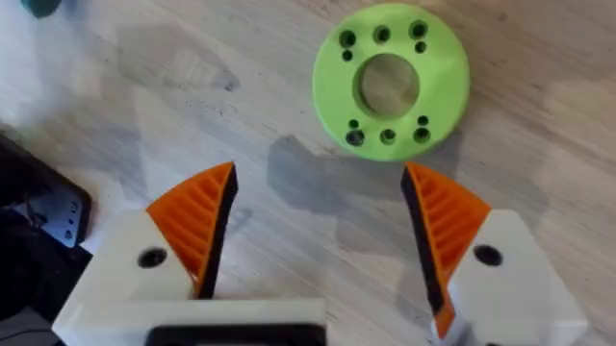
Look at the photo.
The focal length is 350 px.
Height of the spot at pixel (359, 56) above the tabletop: 0.8 inches
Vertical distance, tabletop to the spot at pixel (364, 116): 0.8 inches
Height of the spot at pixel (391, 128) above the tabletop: 0.8 inches
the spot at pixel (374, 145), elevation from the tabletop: 0.8 inches
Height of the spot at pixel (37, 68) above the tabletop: 0.0 inches
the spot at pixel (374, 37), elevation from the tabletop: 0.7 inches
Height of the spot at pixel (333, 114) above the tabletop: 0.8 inches
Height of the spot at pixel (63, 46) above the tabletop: 0.0 inches
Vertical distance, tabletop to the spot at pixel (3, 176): 1.2 inches
